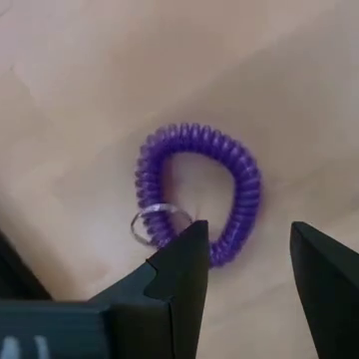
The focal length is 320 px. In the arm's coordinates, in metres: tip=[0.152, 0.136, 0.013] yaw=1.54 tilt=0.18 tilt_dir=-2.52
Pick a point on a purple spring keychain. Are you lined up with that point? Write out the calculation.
Purple spring keychain: pixel (197, 190)
Where the gripper would land: (256, 223)
Error right in the image ~ -0.025 m
Error up in the image ~ 0.011 m
Image right, in the arm's axes = (cos(yaw), sin(yaw)) = (cos(1.54), sin(1.54)) = (0.031, 1.000)
Image up, in the arm's axes = (-sin(yaw), cos(yaw)) = (-1.000, 0.031)
Move = error right * image right + error up * image up = -0.025 * (0.031, 1.000) + 0.011 * (-1.000, 0.031) = (-0.012, -0.025) m
New position = tip + move = (0.152, 0.136) + (-0.012, -0.025) = (0.140, 0.111) m
Length of the move = sqrt((-0.012)**2 + (-0.025)**2) = 0.028 m
Lined up (within 0.02 m)? 0.028 >= 0.02, so no
